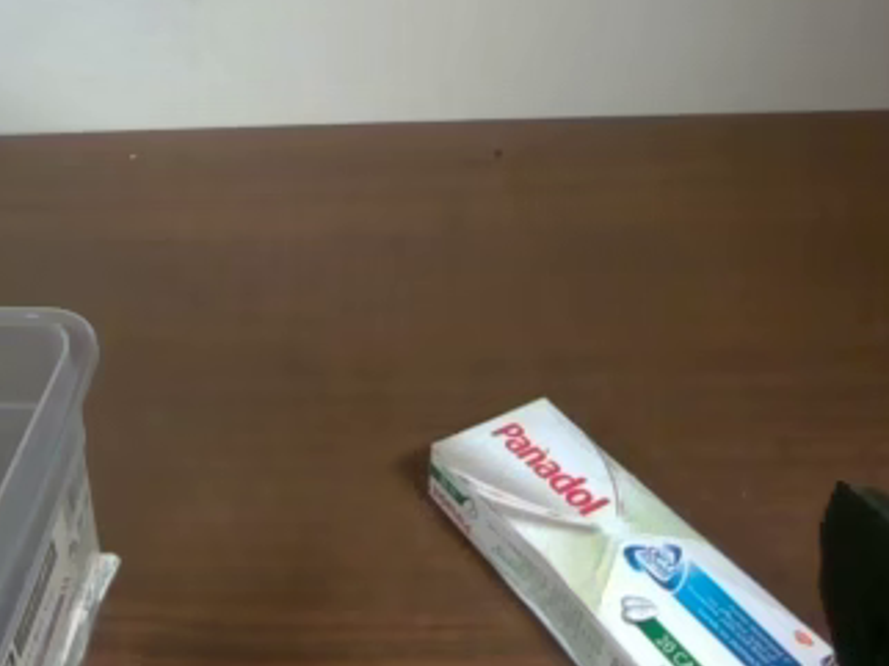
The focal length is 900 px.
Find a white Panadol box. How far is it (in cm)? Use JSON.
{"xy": [677, 636], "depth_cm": 23.9}
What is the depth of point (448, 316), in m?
0.42
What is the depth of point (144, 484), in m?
0.34
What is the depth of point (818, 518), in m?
0.31
